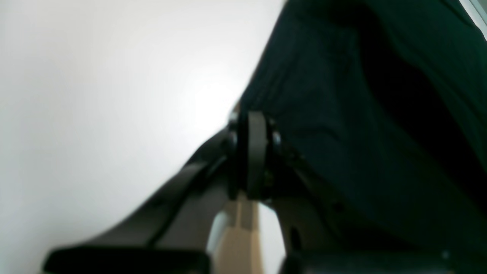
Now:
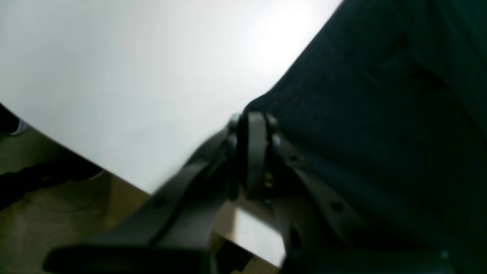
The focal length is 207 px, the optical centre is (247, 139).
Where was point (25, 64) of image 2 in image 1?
out of view
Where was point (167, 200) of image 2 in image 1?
on the gripper
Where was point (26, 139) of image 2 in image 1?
out of view
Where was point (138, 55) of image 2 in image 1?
out of view
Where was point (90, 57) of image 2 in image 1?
out of view
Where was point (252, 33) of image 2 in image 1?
out of view
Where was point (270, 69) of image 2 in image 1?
out of view
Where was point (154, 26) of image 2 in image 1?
out of view
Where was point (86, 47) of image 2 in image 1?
out of view
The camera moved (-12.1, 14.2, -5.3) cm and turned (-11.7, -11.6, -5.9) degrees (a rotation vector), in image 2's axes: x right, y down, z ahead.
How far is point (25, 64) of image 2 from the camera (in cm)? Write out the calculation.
In image 1: out of view, so can't triangulate
Depth by eye ~ 13.0 cm
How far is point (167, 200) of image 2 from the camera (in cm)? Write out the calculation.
In image 1: it moves with the camera, so can't triangulate
Depth by eye ~ 6.3 cm
